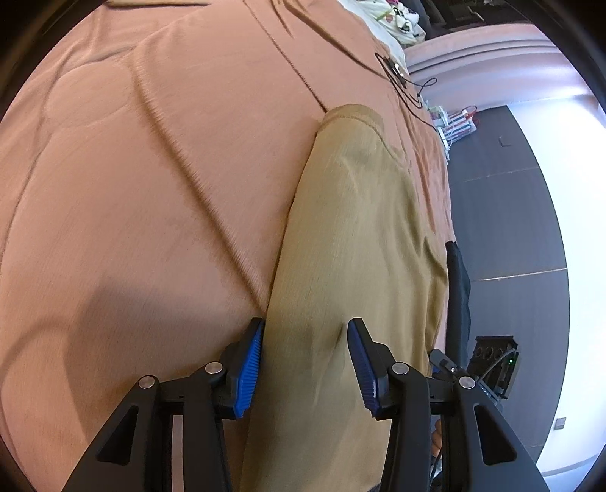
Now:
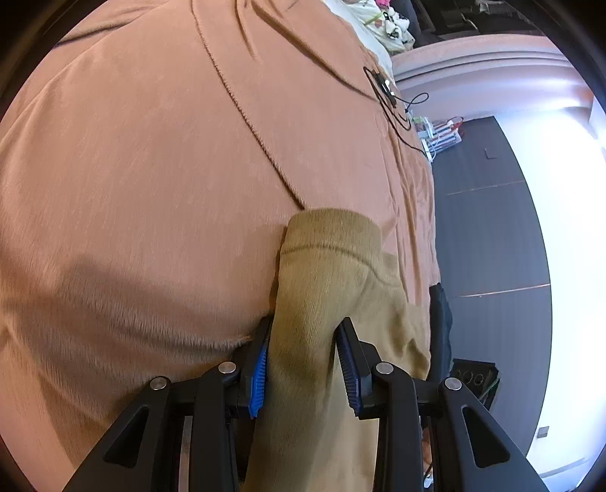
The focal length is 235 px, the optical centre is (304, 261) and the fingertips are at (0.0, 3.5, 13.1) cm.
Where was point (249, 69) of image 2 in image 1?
[291, 43]
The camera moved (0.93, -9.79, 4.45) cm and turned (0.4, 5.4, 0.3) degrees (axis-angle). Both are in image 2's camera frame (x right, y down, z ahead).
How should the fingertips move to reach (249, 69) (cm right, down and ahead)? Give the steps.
Match in image 1: (291, 43)
Lens distortion: too large to triangulate
Depth ≈ 14.5 cm
Right of the camera ≈ -4.6 cm
Down from the camera ≈ -16.4 cm
Offset = (right, down, depth) − fingertips = (-4.6, -16.4, 14.5) − (0.0, 3.5, 13.1) = (-4.6, -19.9, 1.4) cm
Between the fingers? no
